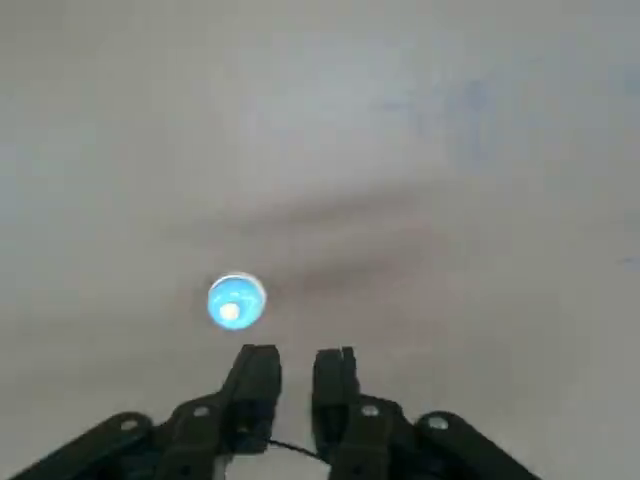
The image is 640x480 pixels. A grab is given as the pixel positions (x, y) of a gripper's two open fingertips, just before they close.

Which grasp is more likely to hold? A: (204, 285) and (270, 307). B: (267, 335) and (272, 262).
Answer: A

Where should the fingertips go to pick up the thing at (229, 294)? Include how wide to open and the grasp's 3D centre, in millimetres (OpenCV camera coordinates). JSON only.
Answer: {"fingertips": [[235, 330], [240, 266]], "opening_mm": 79, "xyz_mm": [-98, 63, 443]}

